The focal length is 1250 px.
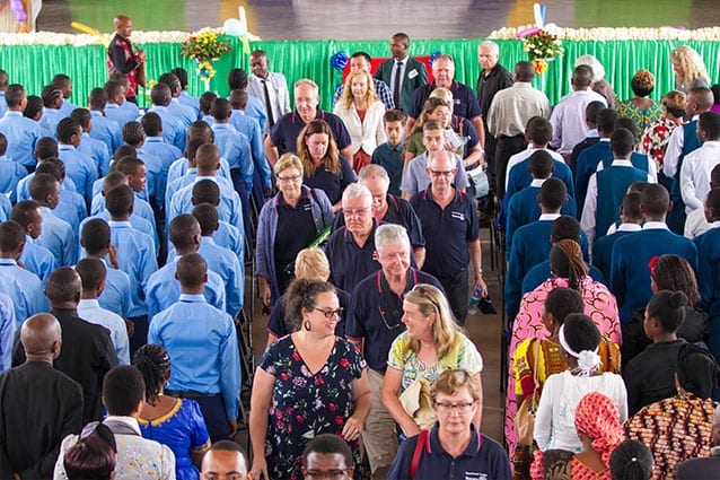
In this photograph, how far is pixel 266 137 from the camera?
12.2 m

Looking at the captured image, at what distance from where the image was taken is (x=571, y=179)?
32.7ft

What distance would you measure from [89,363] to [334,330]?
1.38 meters

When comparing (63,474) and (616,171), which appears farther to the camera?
(616,171)

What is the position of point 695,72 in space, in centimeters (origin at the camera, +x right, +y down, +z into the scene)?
(332, -165, 1233)

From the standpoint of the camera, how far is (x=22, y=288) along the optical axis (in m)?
7.76

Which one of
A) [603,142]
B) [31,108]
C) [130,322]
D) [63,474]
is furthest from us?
[31,108]

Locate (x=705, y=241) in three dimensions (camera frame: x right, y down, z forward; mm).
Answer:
(2286, 7, 8250)

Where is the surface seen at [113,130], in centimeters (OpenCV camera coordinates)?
(-248, -110, 1255)

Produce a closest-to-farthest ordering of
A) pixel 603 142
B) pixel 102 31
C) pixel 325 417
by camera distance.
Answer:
pixel 325 417
pixel 603 142
pixel 102 31

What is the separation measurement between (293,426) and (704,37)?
452 inches

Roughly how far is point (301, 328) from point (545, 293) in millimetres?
1506

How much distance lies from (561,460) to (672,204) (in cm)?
525

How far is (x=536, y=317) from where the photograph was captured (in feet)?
23.3

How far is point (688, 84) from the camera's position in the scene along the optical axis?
1226 cm

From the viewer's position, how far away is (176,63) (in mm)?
16844

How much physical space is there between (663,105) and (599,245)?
14.3ft

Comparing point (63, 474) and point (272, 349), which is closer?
point (63, 474)

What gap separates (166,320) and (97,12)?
19496mm

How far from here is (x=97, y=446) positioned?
5.28 metres

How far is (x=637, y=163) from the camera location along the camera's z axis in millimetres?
9828

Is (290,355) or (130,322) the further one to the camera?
(130,322)

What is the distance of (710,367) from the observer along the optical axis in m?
6.02
